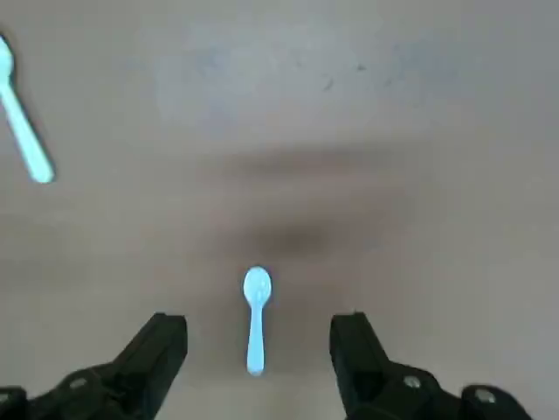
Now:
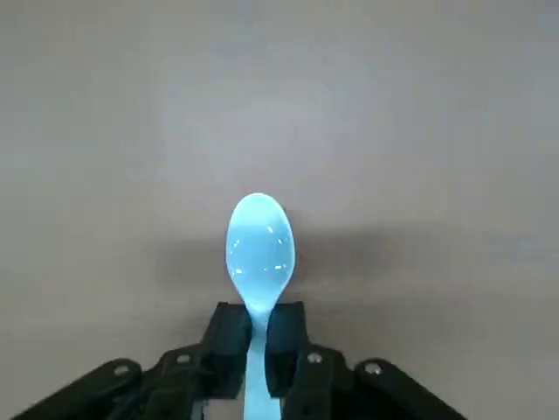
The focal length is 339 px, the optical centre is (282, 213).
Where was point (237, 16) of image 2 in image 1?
[213, 116]
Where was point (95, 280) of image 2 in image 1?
[144, 260]
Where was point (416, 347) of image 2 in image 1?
[317, 292]
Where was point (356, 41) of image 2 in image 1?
[283, 131]
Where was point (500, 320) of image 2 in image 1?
[363, 279]
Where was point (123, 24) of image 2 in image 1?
[148, 121]
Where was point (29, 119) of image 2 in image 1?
[98, 175]
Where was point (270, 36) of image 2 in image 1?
[233, 128]
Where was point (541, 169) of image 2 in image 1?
[387, 201]
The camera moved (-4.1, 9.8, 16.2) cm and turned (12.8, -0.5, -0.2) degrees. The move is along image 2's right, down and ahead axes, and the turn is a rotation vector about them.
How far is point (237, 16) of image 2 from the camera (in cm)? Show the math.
Same point in image 1: (213, 116)
Lens distortion: small
Without the rotation = (213, 116) rotated by (-12.8, 0.5, 0.2) degrees = (219, 194)
Disparity in y = 194 - 16 = 178 px
Pixels from centre = 194 - 213 = -19 px
Depth = (focal length * move down - pixels from centre * move ahead) / disparity = (339 * 9.8 - (-19) * 16.2) / 178 = (3322.2 - (-307.8)) / 178 = 3630 / 178 = 20.4 cm
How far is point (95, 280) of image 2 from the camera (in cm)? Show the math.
Same point in image 1: (144, 260)
Lens distortion: small
Without the rotation = (144, 260) rotated by (-12.8, 0.5, 0.2) degrees = (139, 340)
Disparity in y = 340 - 280 = 60 px
Pixels from centre = 340 - 213 = 127 px
Depth = (focal length * move down - pixels from centre * move ahead) / disparity = (339 * 9.8 - 127 * 16.2) / 60 = (3322.2 - 2057.4) / 60 = 1264.8 / 60 = 21.1 cm
